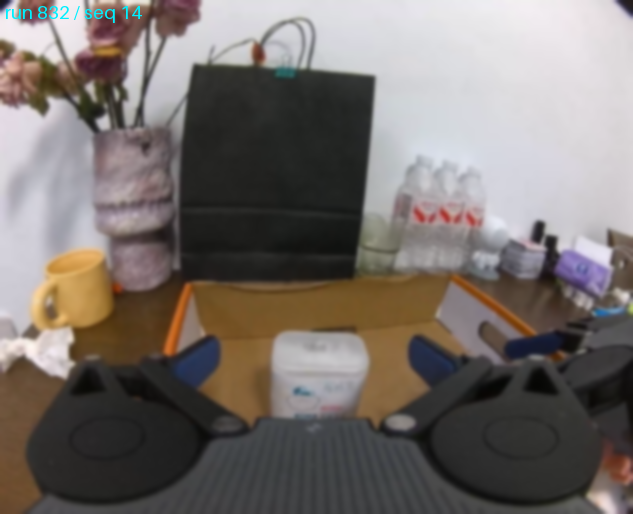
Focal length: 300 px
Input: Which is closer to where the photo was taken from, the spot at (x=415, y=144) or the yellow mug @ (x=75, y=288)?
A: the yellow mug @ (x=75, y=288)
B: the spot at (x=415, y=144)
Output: A
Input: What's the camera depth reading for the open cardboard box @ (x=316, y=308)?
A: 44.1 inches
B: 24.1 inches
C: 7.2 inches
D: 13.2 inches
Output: D
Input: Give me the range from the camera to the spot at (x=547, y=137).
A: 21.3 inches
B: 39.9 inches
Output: A
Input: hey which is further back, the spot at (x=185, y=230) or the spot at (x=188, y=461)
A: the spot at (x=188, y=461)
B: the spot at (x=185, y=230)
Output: B
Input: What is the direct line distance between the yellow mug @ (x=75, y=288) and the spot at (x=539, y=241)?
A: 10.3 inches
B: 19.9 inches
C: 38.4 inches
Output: C
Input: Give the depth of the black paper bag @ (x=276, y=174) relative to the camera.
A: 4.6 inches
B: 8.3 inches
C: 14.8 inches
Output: C
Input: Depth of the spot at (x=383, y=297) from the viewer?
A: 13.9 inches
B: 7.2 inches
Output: A
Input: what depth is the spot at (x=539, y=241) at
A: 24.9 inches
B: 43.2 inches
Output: A
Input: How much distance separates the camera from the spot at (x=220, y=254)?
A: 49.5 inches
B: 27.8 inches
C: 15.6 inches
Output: C
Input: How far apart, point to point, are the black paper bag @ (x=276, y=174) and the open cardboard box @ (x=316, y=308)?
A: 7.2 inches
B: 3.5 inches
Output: A
